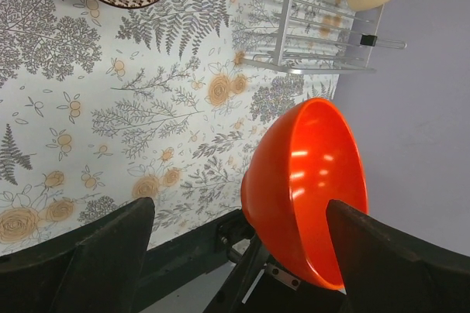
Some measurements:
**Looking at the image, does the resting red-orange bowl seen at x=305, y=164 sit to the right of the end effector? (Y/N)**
Y

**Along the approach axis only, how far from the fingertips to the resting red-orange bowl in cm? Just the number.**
6.8

